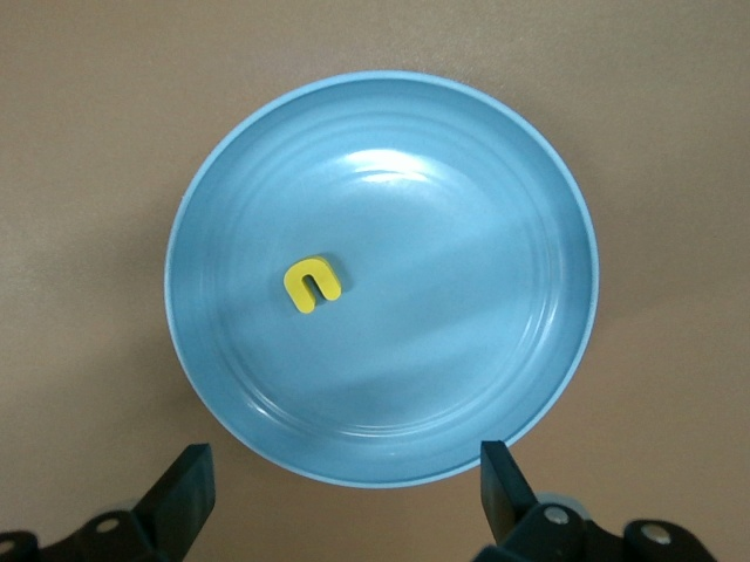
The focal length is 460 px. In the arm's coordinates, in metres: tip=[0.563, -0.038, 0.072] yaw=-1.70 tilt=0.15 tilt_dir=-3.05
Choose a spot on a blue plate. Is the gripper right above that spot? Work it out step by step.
Blue plate: at (443, 213)
Spot straight below the gripper: (350, 362)
Offset right in the image ≈ 0.047 m
Offset up in the image ≈ 0.076 m
Image right, in the arm's axes = (cos(yaw), sin(yaw)) = (cos(-1.70), sin(-1.70)) = (-0.129, -0.992)
Image up, in the arm's axes = (-sin(yaw), cos(yaw)) = (0.992, -0.129)
Move = offset right * image right + offset up * image up = 0.047 * (-0.129, -0.992) + 0.076 * (0.992, -0.129) = (0.069, -0.056) m
Goal = tip + move = (0.563, -0.038) + (0.069, -0.056) = (0.632, -0.094) m
Length of the move = sqrt(0.069^2 + (-0.056)^2) = 0.089 m
Lined up (within 0.02 m)? 0.089 >= 0.02, so no
